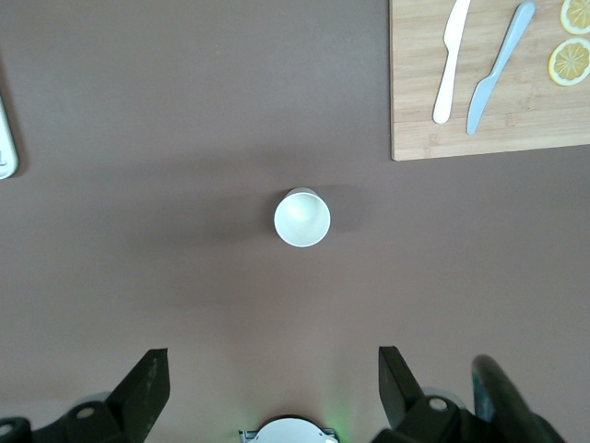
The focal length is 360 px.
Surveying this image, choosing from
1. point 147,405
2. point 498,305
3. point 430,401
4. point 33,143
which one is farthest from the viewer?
point 498,305

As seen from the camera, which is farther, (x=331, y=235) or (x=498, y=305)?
(x=498, y=305)

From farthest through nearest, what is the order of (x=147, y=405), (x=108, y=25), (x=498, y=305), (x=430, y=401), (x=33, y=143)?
(x=498, y=305)
(x=33, y=143)
(x=108, y=25)
(x=147, y=405)
(x=430, y=401)

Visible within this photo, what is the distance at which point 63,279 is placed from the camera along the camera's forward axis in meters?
0.603

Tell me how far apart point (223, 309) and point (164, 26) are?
0.445 metres

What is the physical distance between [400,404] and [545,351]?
0.695 m

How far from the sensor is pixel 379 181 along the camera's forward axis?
21.66 inches

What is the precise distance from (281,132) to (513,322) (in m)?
0.520

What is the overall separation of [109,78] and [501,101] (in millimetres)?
560

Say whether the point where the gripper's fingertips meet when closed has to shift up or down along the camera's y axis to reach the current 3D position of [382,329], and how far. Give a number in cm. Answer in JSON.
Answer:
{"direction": "down", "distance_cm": 12.8}

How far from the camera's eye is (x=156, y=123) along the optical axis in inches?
20.64

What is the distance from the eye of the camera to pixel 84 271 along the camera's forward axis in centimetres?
59.9

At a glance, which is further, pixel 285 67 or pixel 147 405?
pixel 285 67

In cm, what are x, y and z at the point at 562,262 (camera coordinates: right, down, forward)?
(44.4, 6.6, 59.0)

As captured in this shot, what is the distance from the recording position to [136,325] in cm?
63.1

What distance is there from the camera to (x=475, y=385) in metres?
0.111

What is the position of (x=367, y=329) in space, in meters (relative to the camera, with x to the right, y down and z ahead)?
(0.125, 0.188, 0.632)

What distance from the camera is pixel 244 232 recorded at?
57.7cm

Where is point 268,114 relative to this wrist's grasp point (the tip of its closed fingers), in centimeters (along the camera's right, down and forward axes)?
(-3.1, -21.7, 35.7)

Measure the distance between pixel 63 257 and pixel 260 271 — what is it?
1.085ft

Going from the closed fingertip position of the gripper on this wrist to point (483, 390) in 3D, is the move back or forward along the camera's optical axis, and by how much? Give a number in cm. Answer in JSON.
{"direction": "back", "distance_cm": 5.9}

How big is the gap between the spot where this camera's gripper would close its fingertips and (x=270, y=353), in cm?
51.8

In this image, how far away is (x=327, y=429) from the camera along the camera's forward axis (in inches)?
27.61

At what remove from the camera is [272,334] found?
636 millimetres

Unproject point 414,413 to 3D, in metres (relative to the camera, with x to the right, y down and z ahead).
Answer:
(0.034, 0.055, 0.102)

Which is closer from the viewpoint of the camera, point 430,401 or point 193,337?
point 430,401

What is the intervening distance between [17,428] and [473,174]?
1.908ft
